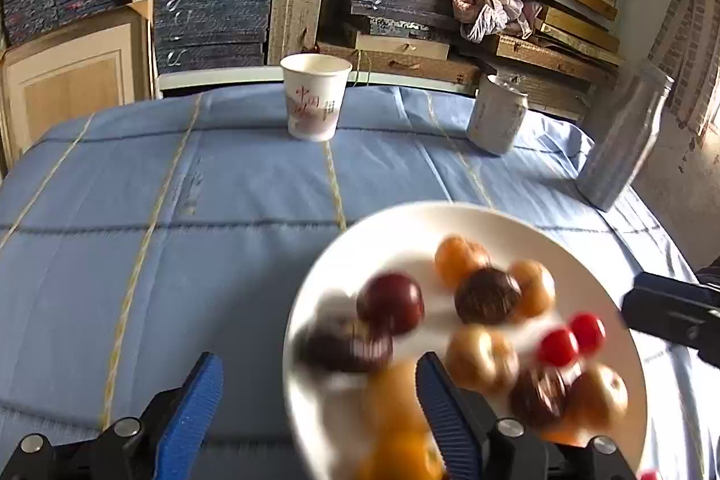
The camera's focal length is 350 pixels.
If the camera's far clipping plane were pulled steadily inward, which of the paper cup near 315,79 or the dark purple round fruit near 390,302 would get clipped first?
Answer:
the paper cup
Consider two claims. First: the dark purple round fruit near 390,302 is farther from the lens than the paper cup. Second: the paper cup is farther from the lens than the dark purple round fruit near 390,302. Which one is correct, the first claim or the second claim?
Answer:
the second claim
